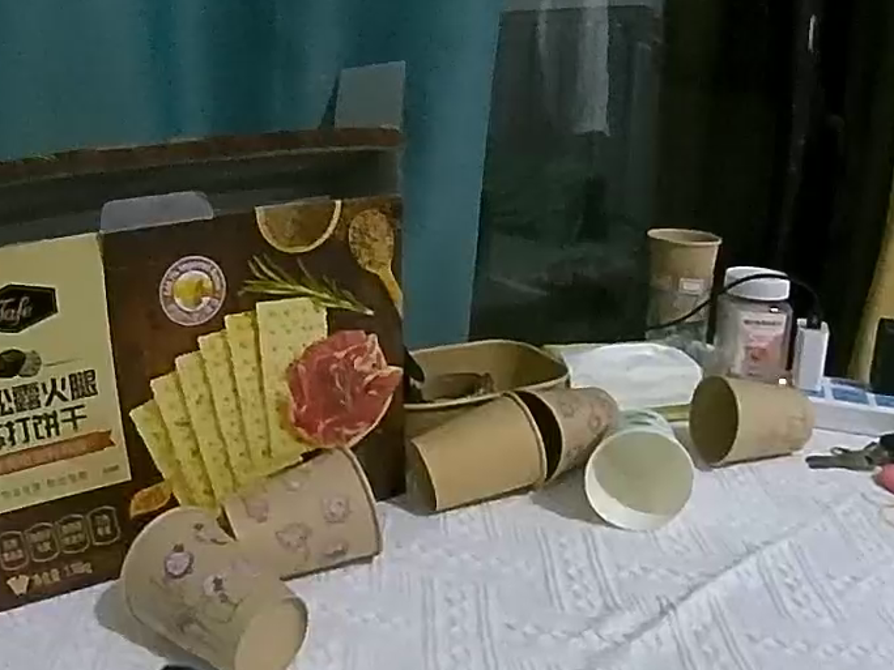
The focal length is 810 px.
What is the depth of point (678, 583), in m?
0.497
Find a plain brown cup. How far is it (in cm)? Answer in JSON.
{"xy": [473, 449], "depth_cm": 55.2}
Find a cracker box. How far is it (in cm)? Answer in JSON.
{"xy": [148, 371], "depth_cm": 42.6}
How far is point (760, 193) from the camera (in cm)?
128.2
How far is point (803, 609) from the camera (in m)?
0.475
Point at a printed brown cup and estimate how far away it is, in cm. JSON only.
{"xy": [212, 615], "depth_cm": 36.2}
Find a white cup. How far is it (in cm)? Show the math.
Location: (639, 466)
Opposite edges: (586, 465), (691, 492)
Apparent size = sqrt((691 - 586)^2 + (492 - 465)^2) = 108 px
Real size: about 7.5 cm
Depth = focal length * real size / apparent size = 810 * 7.5 / 108 = 56.2 cm
